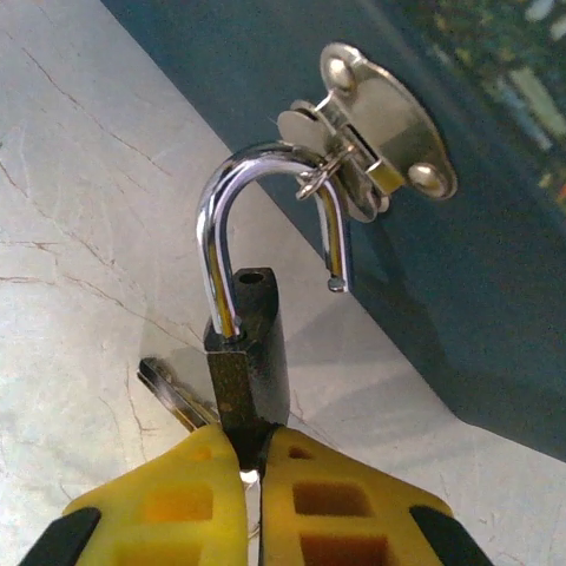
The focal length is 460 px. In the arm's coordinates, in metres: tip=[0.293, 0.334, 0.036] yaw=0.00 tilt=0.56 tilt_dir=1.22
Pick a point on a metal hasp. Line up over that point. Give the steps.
Metal hasp: at (381, 142)
Spot straight below the gripper: (233, 431)
Offset right in the image ≈ 0.008 m
Offset up in the image ≈ 0.051 m
Image right, in the arm's axes = (cos(yaw), sin(yaw)) = (cos(0.00), sin(0.00)) = (1.000, 0.000)
Image up, in the arm's axes = (-sin(yaw), cos(yaw)) = (0.000, 1.000)
Move = offset right × image right + offset up × image up = 0.008 × (1.000, 0.000) + 0.051 × (0.000, 1.000) = (0.008, 0.051) m
Target = tip + move = (0.293, 0.334) + (0.008, 0.051) = (0.301, 0.385) m
Length of the move = √(0.008² + 0.051²) = 0.052 m
Lined up before the move (within 0.02 m)? 0.052 ≥ 0.02, so no
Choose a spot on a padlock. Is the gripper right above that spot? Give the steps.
Padlock: at (244, 342)
Spot straight below the gripper: (233, 431)
Offset right in the image ≈ -0.006 m (measured parallel to the ground, though from here the point appears right of the landing spot)
Offset up in the image ≈ 0.025 m
Image right, in the arm's axes = (cos(yaw), sin(yaw)) = (cos(0.00), sin(0.00)) = (1.000, 0.000)
Image up, in the arm's axes = (-sin(yaw), cos(yaw)) = (0.000, 1.000)
Move = offset right × image right + offset up × image up = -0.006 × (1.000, 0.000) + 0.025 × (0.000, 1.000) = (-0.006, 0.025) m
Target = tip + move = (0.293, 0.334) + (-0.006, 0.025) = (0.287, 0.359) m
Length of the move = √((-0.006)² + 0.025²) = 0.026 m
Lined up (within 0.02 m)? 0.026 ≥ 0.02, so no
